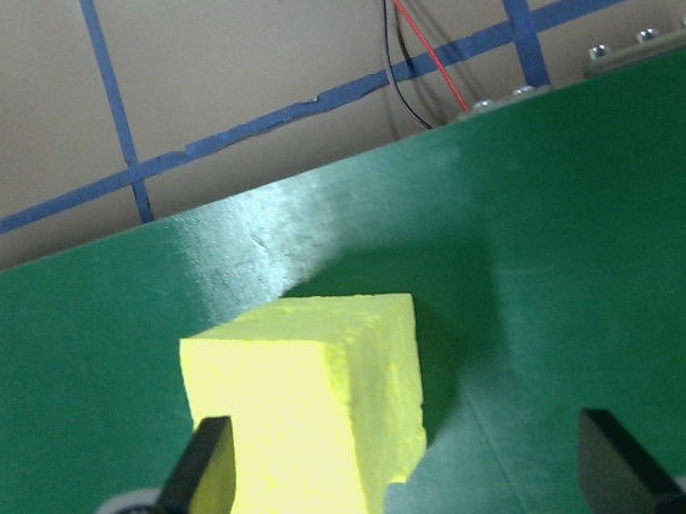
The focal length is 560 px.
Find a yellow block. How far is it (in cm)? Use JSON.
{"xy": [314, 376], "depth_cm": 16.5}
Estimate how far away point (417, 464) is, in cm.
21.6
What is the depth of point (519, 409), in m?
0.200
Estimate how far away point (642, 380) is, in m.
0.184
